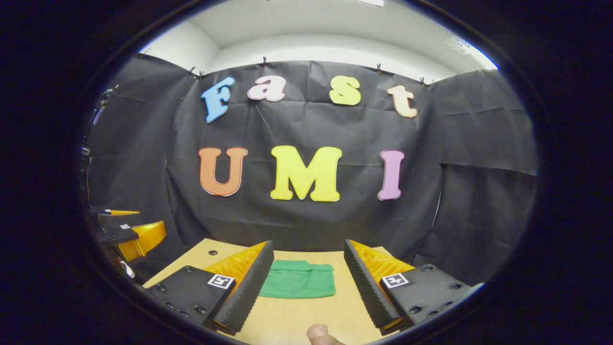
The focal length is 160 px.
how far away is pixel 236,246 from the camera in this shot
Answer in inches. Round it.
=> The depth is 30 in.
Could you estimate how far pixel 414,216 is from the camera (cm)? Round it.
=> It's roughly 81 cm from the lens.
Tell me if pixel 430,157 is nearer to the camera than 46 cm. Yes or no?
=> no
